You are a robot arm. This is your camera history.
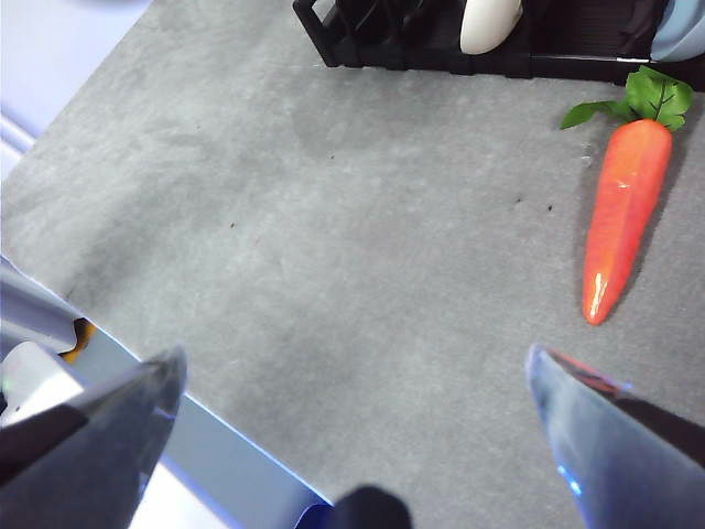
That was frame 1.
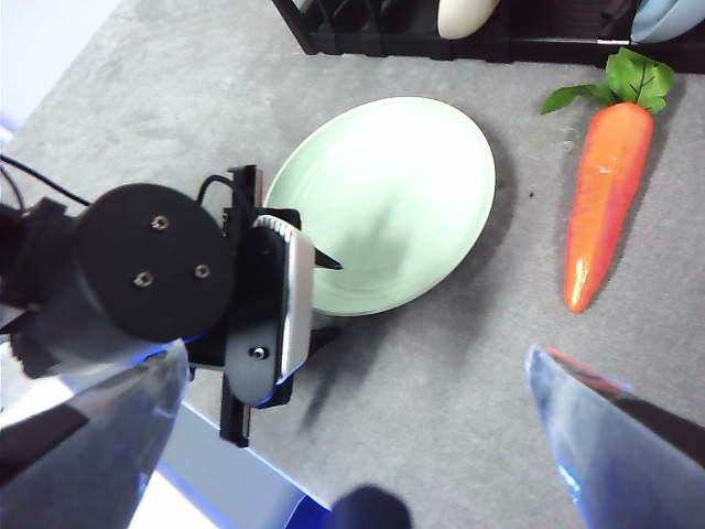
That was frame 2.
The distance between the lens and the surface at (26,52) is 1084 mm.
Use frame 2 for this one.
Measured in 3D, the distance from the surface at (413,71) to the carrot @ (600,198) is 231 mm.
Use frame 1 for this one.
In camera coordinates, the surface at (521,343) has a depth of 328 mm.
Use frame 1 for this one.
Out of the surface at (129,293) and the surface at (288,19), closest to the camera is the surface at (129,293).
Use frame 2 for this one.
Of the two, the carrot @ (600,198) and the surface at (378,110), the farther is the surface at (378,110).
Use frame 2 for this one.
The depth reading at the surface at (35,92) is 1172 mm.
